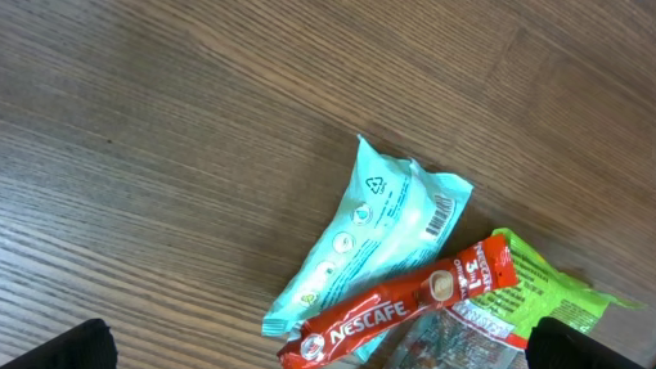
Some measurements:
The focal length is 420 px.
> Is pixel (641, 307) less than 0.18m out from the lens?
No.
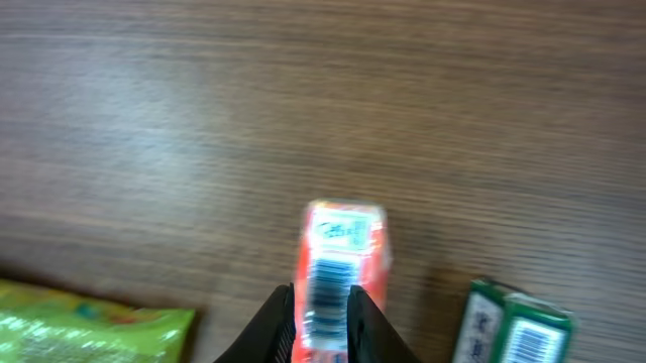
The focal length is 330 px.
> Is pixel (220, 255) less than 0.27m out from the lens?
Yes.
